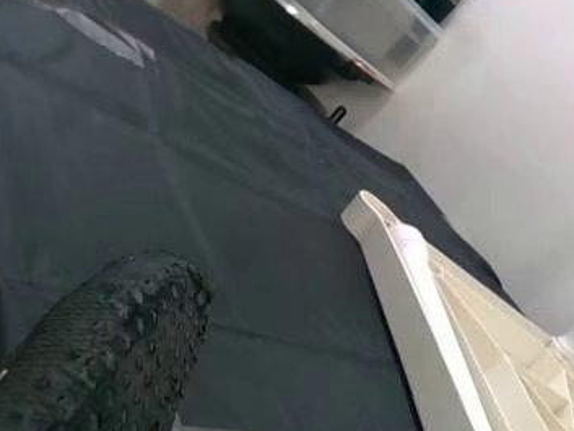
The distance between the lens and the spot at (x=342, y=28) is 115 centimetres.
From the lens, the spot at (x=39, y=21) is about 53 centimetres away.
The scene depth at the spot at (x=296, y=356) is 41 centimetres.
From where the picture was taken, the spot at (x=316, y=275) is about 53 centimetres away.
Of the spot at (x=473, y=265) and the spot at (x=291, y=298), the one nearer the lens is the spot at (x=291, y=298).
The spot at (x=454, y=370) is at a depth of 46 centimetres.
The actual distance between the spot at (x=316, y=275) and the spot at (x=296, y=356) is close to 13 centimetres.
